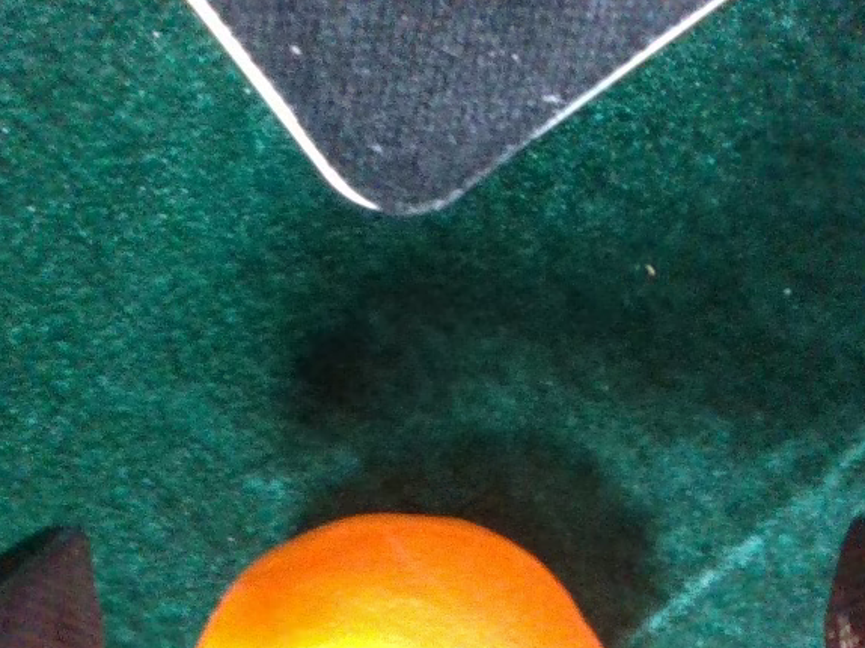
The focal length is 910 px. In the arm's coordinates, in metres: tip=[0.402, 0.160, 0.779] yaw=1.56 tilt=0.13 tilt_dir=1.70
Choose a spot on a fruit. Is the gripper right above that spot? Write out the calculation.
Fruit: at (397, 621)
Going straight down, the gripper lands at: (419, 422)
Offset right in the picture ≈ -0.009 m
Offset up in the picture ≈ -0.011 m
Picture right, in the arm's axes = (cos(yaw), sin(yaw)) = (cos(1.56), sin(1.56)) = (0.011, 1.000)
Picture up, in the arm's axes = (-sin(yaw), cos(yaw)) = (-1.000, 0.011)
Move = offset right · picture right + offset up · picture up = -0.009 · (0.011, 1.000) + (-0.011) · (-1.000, 0.011) = (0.011, -0.009) m
Target = tip + move = (0.402, 0.160) + (0.011, -0.009) = (0.413, 0.151) m
Length of the move = √(0.011² + (-0.009)²) = 0.014 m
Lined up (within 0.02 m)? 0.014 < 0.02, so yes
